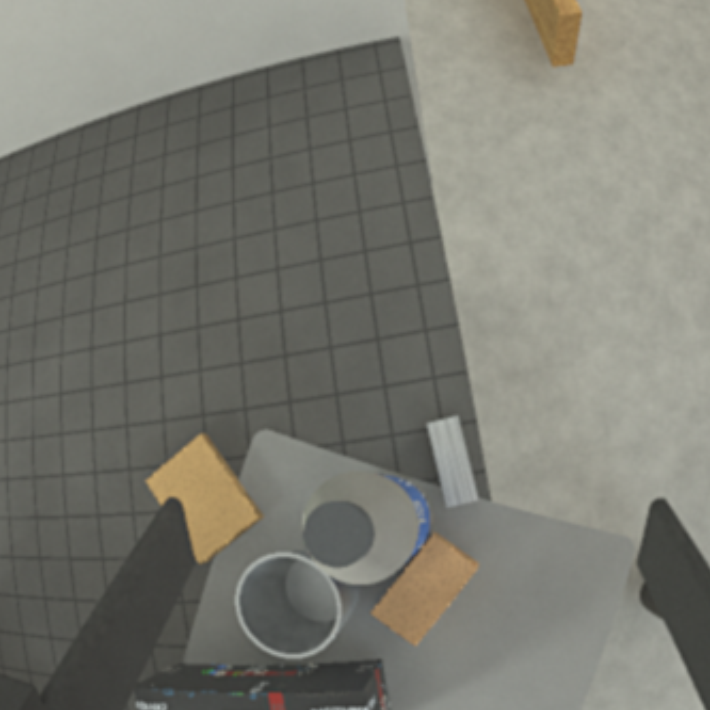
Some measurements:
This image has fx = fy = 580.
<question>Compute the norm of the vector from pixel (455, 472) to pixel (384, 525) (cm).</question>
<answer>13.1</answer>
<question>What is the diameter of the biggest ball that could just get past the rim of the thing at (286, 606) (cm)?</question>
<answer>6.1</answer>
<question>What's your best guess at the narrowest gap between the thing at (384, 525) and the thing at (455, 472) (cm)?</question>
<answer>1.2</answer>
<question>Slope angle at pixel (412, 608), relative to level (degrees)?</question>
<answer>0</answer>
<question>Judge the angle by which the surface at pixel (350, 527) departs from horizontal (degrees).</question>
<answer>0</answer>
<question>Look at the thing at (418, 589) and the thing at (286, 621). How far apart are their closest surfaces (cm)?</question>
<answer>1.1</answer>
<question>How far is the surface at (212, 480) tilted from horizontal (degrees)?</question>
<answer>0</answer>
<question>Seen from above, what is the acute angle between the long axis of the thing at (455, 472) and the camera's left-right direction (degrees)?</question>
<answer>78</answer>
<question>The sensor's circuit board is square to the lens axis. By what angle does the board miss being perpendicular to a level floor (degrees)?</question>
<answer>72</answer>
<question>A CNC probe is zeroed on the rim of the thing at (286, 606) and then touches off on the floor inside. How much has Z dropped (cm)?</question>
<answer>7.6</answer>
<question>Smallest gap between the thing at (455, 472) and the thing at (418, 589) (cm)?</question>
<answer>1.9</answer>
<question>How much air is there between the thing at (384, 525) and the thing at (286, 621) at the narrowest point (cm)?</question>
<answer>0.8</answer>
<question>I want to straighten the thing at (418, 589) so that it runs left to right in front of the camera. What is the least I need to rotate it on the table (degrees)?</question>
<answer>52</answer>
